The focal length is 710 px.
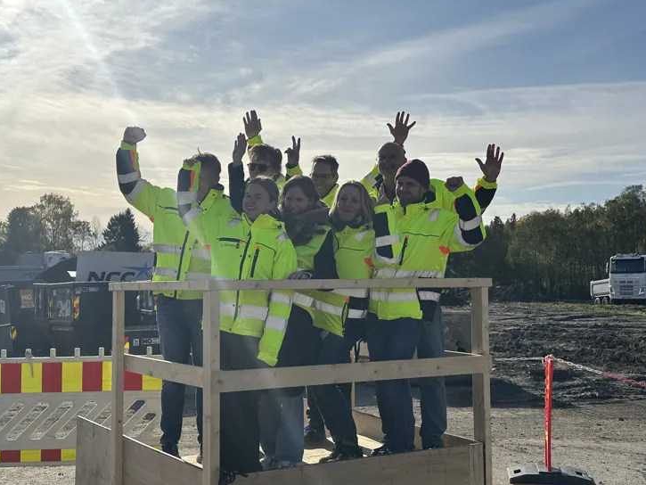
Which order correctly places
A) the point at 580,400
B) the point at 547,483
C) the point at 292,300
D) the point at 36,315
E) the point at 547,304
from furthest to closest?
the point at 547,304 → the point at 36,315 → the point at 580,400 → the point at 547,483 → the point at 292,300

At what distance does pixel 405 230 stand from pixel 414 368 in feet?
2.97

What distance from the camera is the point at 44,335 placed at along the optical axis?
15733 millimetres

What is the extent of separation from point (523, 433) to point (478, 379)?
5350mm

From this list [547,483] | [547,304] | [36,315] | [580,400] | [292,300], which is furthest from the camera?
[547,304]

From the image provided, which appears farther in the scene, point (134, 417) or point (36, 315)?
point (36, 315)

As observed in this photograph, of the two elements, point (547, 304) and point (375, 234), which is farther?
point (547, 304)

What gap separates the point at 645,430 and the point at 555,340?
1062 centimetres

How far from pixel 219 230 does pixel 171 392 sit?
1184 millimetres

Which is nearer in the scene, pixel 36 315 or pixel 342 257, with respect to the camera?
pixel 342 257

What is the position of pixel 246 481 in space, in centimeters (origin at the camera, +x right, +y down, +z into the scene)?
(-39, 123, 366)

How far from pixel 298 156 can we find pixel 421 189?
5.75 ft

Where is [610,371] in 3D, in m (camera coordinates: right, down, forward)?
(5.89, 2.63, 14.53)

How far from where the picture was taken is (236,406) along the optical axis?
12.4 ft

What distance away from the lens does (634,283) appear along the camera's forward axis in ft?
128

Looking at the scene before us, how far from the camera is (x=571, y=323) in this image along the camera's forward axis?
88.3 ft

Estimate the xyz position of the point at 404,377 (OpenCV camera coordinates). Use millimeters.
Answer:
(477, 794, 4185)

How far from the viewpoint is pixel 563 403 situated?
38.1 ft

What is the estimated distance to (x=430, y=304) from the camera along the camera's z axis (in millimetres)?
4723

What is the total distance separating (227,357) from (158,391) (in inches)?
166

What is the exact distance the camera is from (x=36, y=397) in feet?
24.9

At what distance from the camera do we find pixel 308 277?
4037 mm

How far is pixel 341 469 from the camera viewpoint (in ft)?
12.8
